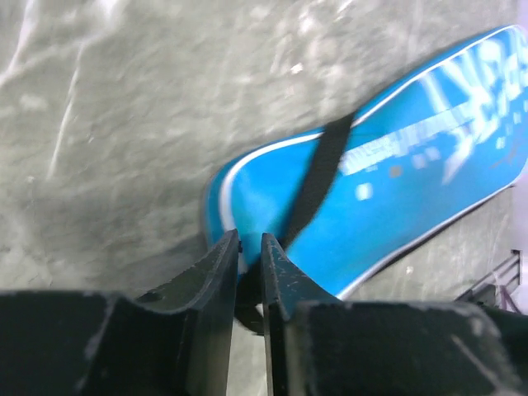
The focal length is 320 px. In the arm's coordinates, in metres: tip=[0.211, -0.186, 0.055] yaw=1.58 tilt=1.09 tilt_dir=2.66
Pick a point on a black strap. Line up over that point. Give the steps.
Black strap: pixel (326, 165)
Going straight down, the gripper lands at: (202, 232)
Offset right in the picture: about 0.060 m
Offset up in the picture: about 0.039 m
Picture right, in the arm's axes = (cos(yaw), sin(yaw)) = (cos(1.58), sin(1.58)) = (-0.009, 1.000)
Picture up, in the arm's axes = (-sin(yaw), cos(yaw)) = (-1.000, -0.009)
Move = offset right * picture right + offset up * picture up = 0.060 * (-0.009, 1.000) + 0.039 * (-1.000, -0.009) = (-0.040, 0.060) m
Goal = tip + move = (0.211, -0.186) + (-0.040, 0.060) = (0.171, -0.126) m
Length of the move = sqrt((-0.040)^2 + 0.060^2) = 0.072 m
Lined up before moving (within 0.02 m)? 0.072 >= 0.02, so no
